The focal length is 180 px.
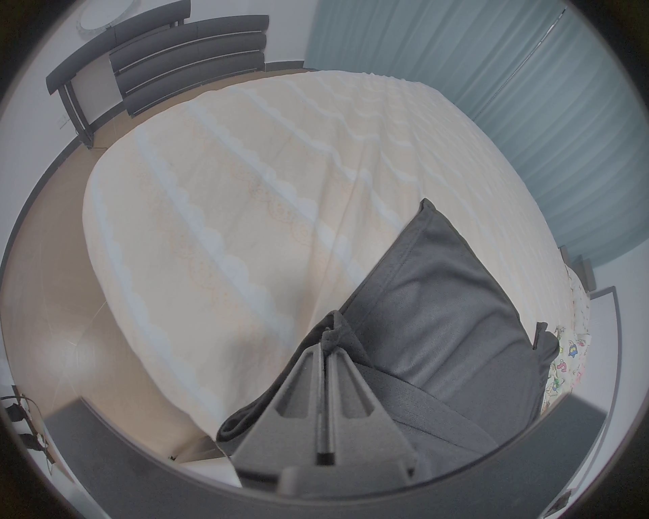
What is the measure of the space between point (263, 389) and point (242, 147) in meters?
0.216

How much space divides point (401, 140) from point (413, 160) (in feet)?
0.162

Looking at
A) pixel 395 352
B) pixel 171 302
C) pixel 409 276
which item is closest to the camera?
pixel 171 302

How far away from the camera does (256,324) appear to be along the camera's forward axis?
0.363ft

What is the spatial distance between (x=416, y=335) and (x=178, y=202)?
229mm

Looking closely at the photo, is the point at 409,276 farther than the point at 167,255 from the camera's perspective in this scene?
Yes

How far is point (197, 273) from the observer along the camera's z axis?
10.9 centimetres

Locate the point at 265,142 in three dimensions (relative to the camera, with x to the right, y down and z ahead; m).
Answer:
(-0.063, -0.129, 0.164)

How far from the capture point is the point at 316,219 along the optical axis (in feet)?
0.482

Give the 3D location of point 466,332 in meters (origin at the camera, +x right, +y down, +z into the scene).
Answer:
(0.147, 0.074, 0.141)

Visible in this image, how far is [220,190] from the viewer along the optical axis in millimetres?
133

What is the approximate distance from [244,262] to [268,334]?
0.175 ft

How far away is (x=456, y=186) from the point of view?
236 mm

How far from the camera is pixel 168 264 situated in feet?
0.341

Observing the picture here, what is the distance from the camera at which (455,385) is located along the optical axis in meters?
0.123

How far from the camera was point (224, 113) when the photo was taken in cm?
16.2

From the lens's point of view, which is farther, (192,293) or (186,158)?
(186,158)

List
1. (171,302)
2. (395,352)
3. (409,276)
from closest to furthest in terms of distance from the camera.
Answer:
(171,302)
(395,352)
(409,276)

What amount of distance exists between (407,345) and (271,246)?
133 mm

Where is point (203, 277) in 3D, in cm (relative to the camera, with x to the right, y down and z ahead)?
(-8.5, 1.2, 11.0)

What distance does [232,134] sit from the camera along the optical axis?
0.511ft

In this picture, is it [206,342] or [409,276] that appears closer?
[206,342]

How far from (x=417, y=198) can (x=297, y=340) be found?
200mm
